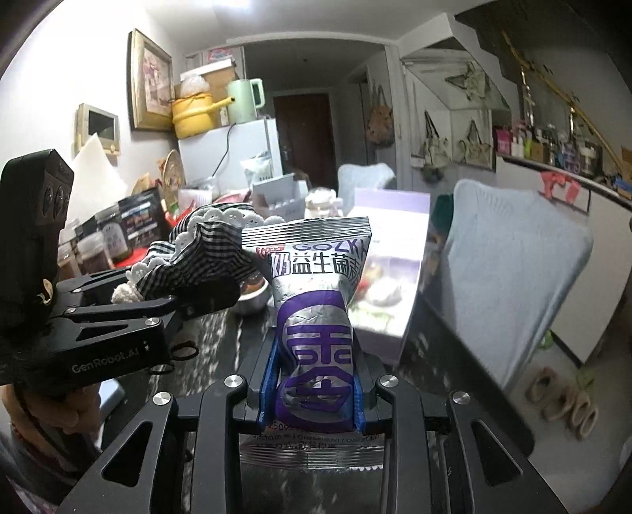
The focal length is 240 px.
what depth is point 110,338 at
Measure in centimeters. 6.6 cm.
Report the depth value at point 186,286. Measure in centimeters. 12.2 cm.
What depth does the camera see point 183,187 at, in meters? 0.703 m.
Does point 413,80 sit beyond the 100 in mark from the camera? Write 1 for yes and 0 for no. 0
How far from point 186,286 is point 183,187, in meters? 0.739 m.
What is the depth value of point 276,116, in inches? 130.8 in.
